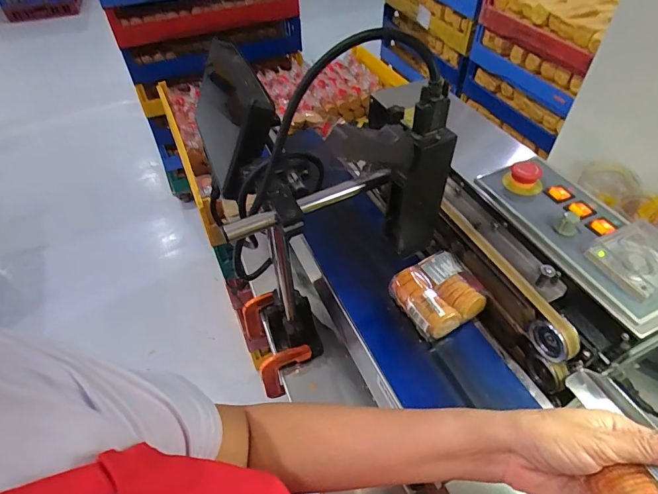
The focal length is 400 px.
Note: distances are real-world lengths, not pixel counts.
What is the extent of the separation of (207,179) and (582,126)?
0.864 meters

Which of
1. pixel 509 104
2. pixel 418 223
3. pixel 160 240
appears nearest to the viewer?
pixel 418 223

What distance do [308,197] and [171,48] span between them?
1703 millimetres

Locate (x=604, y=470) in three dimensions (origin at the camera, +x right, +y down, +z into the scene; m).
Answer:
(0.186, 0.151, 0.270)

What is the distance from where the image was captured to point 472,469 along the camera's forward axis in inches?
11.84

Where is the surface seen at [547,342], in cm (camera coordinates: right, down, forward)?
(23.7, 10.3, 43.4)

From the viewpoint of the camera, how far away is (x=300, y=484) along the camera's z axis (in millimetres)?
350

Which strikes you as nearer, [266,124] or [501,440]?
[501,440]

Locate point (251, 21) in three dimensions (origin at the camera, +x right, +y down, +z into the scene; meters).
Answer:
(-0.348, -1.018, 1.808)

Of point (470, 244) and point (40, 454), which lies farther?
point (470, 244)

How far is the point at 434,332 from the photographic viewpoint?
1.549 feet

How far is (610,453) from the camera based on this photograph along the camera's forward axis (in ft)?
0.863

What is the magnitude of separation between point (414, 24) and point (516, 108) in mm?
938

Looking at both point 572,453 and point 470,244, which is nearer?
point 572,453

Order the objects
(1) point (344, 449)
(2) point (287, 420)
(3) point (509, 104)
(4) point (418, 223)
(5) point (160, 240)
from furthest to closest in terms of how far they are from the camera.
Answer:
(5) point (160, 240) > (3) point (509, 104) > (4) point (418, 223) > (2) point (287, 420) > (1) point (344, 449)

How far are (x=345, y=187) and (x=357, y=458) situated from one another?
26.6 centimetres

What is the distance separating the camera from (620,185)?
0.798m

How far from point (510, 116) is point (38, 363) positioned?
5.940ft

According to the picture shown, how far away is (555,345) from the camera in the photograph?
42.8 cm

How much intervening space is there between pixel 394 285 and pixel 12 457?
1.345 ft

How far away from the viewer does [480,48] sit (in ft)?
5.479

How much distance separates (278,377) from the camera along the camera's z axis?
0.634 m

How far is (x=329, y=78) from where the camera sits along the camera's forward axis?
4.734 feet
